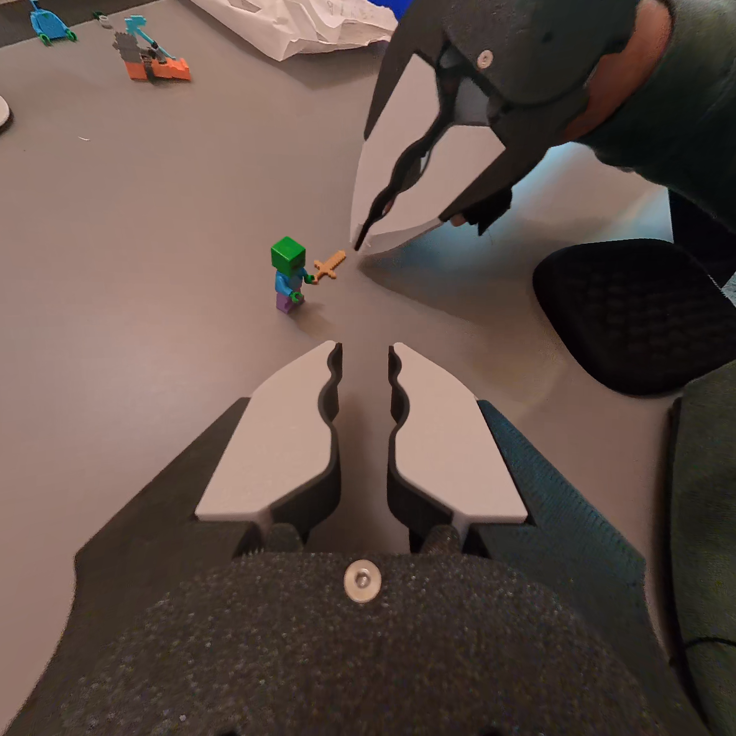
What is the Euclidean distance between point [44, 168] and point [75, 367]? (in inches) No need to be exact. Digits only.
Answer:
6
How much distance separates the camera from point [31, 186]? (in inches) No need to be exact. Digits only.
Answer:
7
does the camera sit more than 3in from point [75, 367]
Answer:
Yes
How far are point [204, 288] and point [31, 186] from each other? (in inches) No need to be exact. Digits only.
Answer:
5
Depth to point [247, 240], please. (in inches) No need to be exact. Digits only.
Answer:
8
How far away does point [673, 247] sit from the point where this was shot? (in inches) No need to be exact. Digits only.
Answer:
11
Guess how far point [716, 138] is from the lens. (in inches) No need to be exact. Digits only.
Answer:
7
Tell me the distance between point [716, 138] and point [247, 240]. (in inches) No need to be exact. Digits only.
Answer:
12
